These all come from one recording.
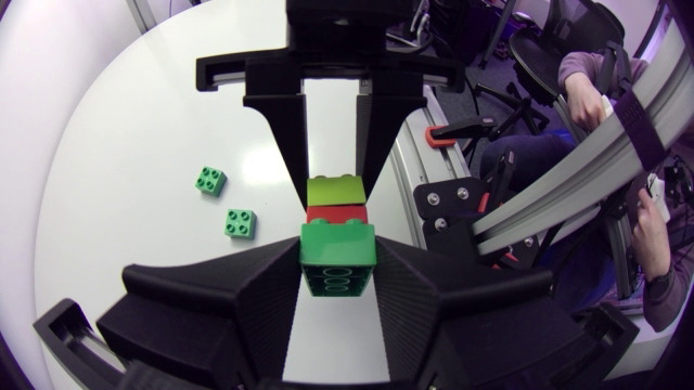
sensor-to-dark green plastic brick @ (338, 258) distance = 4.0 inches
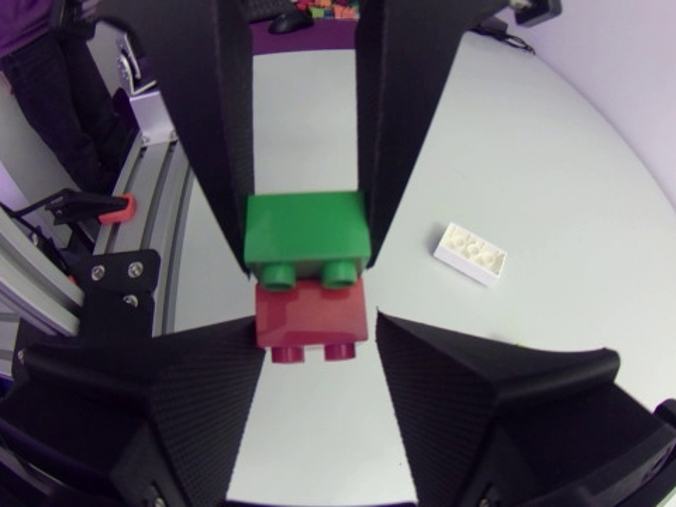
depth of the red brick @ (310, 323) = 3.4 inches
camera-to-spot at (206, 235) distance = 11.6 inches
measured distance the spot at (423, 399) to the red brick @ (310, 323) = 1.6 inches
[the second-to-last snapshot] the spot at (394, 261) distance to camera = 2.9 inches
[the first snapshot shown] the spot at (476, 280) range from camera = 1.6 inches
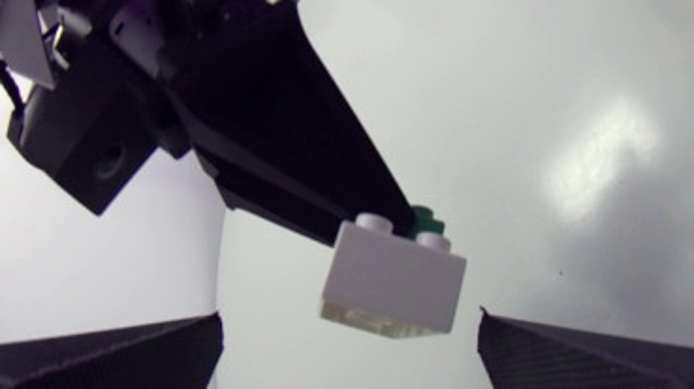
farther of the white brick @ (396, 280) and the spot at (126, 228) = the spot at (126, 228)
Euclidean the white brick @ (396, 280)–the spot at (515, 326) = 1.2 inches
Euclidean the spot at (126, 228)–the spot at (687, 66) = 38.7 inches
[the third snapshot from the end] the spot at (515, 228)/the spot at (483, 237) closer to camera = the spot at (515, 228)
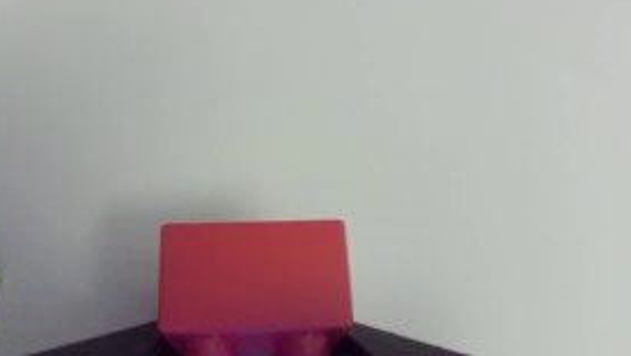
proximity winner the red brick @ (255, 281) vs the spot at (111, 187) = the red brick @ (255, 281)
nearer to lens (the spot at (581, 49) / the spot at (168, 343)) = the spot at (168, 343)
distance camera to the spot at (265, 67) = 6.0 inches
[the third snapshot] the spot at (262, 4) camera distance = 4.8 inches
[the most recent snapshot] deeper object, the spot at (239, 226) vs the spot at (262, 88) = the spot at (262, 88)
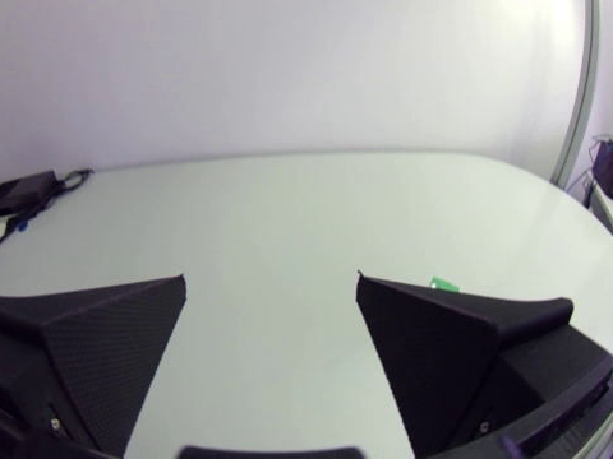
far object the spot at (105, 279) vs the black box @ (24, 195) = the black box @ (24, 195)
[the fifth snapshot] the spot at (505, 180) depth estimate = 28.9 inches
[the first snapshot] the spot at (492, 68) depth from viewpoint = 60.0 inches
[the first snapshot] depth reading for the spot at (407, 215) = 11.2 inches
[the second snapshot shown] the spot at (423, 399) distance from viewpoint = 3.4 inches
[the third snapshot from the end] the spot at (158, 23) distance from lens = 4.7 inches
